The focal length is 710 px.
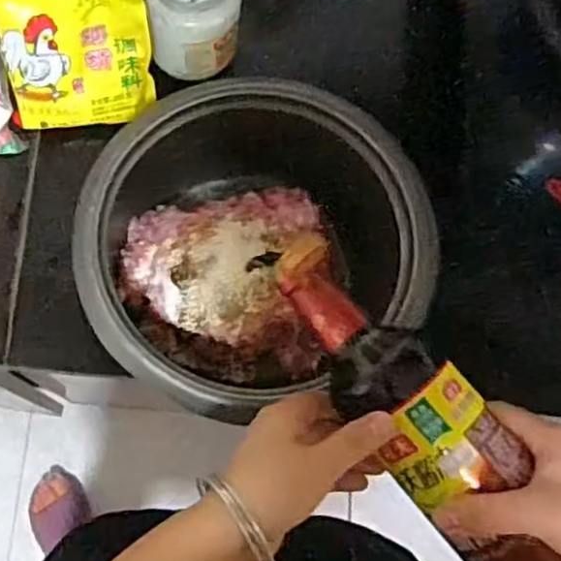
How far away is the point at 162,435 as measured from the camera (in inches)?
53.51

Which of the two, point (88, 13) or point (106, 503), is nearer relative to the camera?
point (88, 13)

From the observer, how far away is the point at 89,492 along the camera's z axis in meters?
1.305

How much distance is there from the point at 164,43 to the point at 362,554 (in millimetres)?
579

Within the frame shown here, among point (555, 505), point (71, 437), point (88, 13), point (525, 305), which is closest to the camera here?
point (555, 505)

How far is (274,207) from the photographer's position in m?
0.595

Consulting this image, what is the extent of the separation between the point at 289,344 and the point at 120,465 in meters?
0.857

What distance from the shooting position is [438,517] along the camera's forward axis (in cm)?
44.4

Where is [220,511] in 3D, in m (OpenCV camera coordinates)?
(-0.034, 0.122, 0.385)

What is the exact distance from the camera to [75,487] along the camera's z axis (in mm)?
1283

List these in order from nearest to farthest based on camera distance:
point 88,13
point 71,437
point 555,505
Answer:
point 555,505 < point 88,13 < point 71,437

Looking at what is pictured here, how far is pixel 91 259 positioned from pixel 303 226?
18.1 centimetres

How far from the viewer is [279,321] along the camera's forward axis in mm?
576

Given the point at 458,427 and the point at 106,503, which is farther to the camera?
the point at 106,503

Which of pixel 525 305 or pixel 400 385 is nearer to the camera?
pixel 400 385

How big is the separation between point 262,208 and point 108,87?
0.581ft

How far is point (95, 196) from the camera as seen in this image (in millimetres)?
515

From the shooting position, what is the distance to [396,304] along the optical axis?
53.4 cm

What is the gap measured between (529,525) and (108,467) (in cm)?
103.4

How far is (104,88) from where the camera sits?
611 mm

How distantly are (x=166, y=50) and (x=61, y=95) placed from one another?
0.101 meters

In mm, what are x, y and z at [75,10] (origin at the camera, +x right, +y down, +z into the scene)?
(-169, -222, 555)

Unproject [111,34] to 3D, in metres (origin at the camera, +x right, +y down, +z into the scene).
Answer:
(-0.145, -0.210, 0.583)
